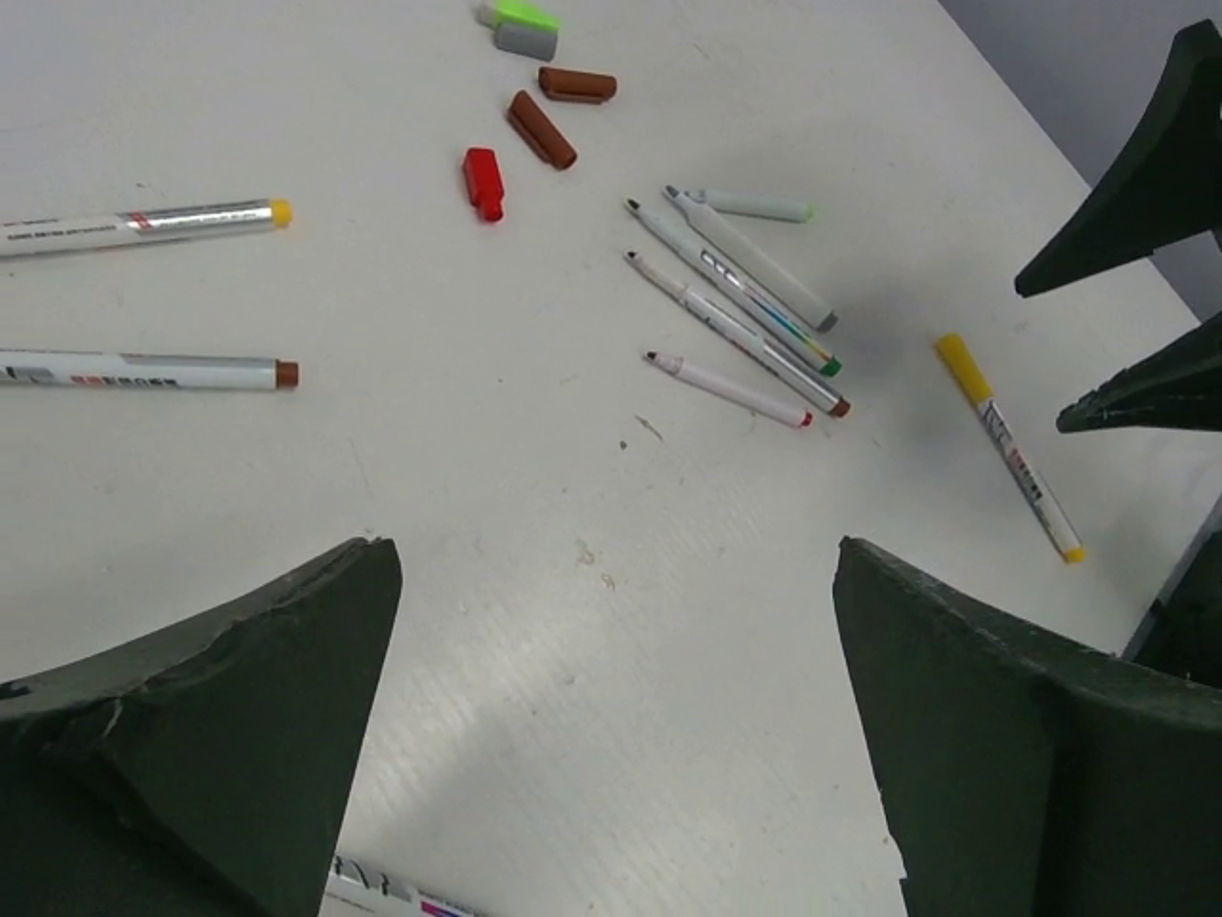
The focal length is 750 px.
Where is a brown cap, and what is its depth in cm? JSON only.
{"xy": [527, 119], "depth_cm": 35.8}
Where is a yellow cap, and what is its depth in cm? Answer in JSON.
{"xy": [951, 352], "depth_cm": 42.3}
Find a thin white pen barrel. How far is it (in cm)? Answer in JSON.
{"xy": [35, 367], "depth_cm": 23.3}
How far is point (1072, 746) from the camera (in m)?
0.07
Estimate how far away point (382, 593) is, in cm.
14.2
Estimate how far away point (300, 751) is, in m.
0.11
